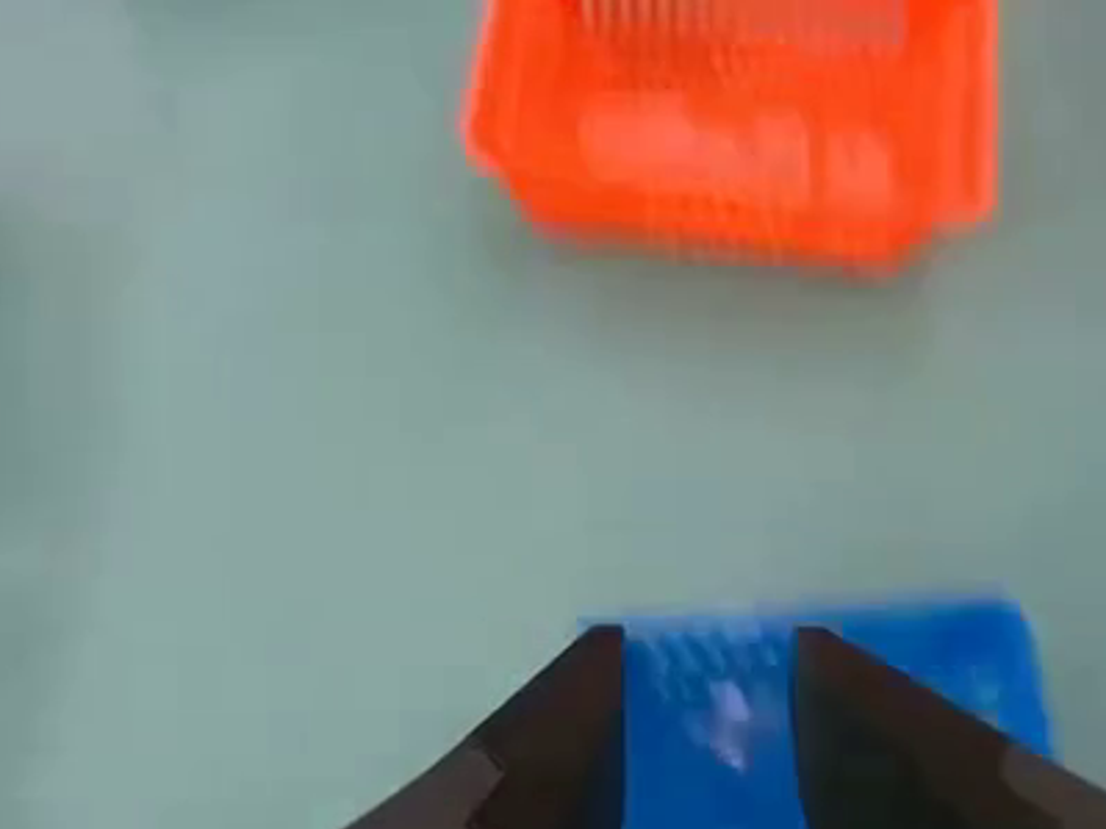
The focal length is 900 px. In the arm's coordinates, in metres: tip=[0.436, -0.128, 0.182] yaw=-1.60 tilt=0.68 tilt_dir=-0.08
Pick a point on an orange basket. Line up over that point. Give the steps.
Orange basket: pixel (760, 128)
Going straight down, the gripper lands at: (643, 754)
Gap right in the image ≈ 0.041 m
Gap up in the image ≈ 0.208 m
Image right, in the arm's axes = (cos(yaw), sin(yaw)) = (cos(-1.60), sin(-1.60)) = (-0.029, -1.000)
Image up, in the arm's axes = (-sin(yaw), cos(yaw)) = (1.000, -0.029)
Move = gap right · image right + gap up · image up = 0.041 · (-0.029, -1.000) + 0.208 · (1.000, -0.029) = (0.207, -0.047) m
New position = tip + move = (0.436, -0.128) + (0.207, -0.047) = (0.643, -0.175) m
Distance to move = √(0.207² + (-0.047)²) = 0.212 m
Lined up before the move (within 0.02 m)? 0.212 ≥ 0.02, so no
